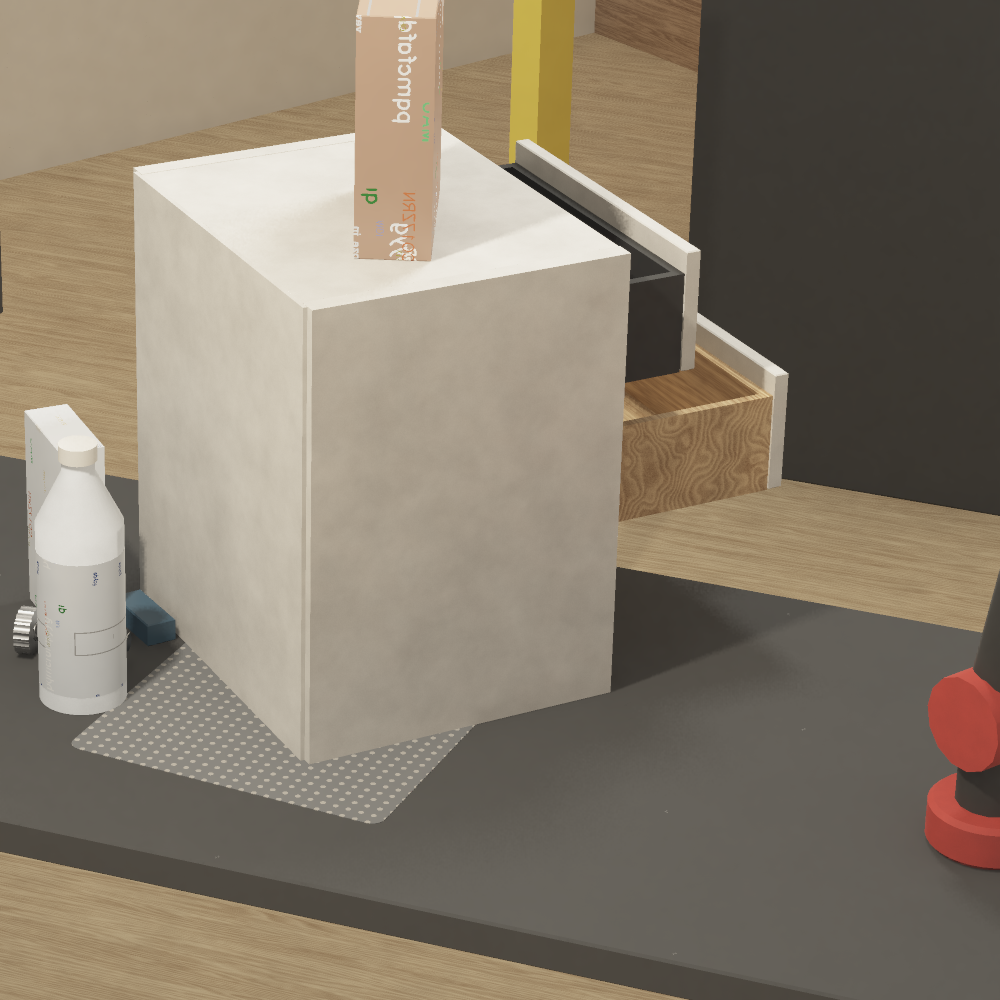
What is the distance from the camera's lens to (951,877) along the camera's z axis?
105.16 inches

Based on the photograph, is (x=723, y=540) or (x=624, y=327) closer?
(x=624, y=327)

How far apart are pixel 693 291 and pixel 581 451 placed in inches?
6.01

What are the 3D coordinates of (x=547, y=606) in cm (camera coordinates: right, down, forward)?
(3.7, 8.3, 284.5)

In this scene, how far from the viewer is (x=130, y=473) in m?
5.093

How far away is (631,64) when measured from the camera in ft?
22.116

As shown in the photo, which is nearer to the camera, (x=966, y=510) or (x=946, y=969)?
(x=946, y=969)

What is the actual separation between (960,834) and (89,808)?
2.111 feet

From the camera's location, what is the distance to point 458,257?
2733 mm

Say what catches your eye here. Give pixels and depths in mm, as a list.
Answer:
- box [397, 128]: 2679 mm
- block [148, 619]: 2959 mm

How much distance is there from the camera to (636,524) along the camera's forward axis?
499.2 centimetres

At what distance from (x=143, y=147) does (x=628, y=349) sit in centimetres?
356.0

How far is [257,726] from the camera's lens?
284.4 centimetres

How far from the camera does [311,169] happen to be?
289.3 centimetres

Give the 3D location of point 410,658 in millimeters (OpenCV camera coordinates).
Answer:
(-68, 121, 2800)

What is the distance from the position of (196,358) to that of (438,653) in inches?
11.62

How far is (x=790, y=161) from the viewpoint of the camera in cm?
493.6

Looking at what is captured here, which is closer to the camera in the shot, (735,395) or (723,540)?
(735,395)
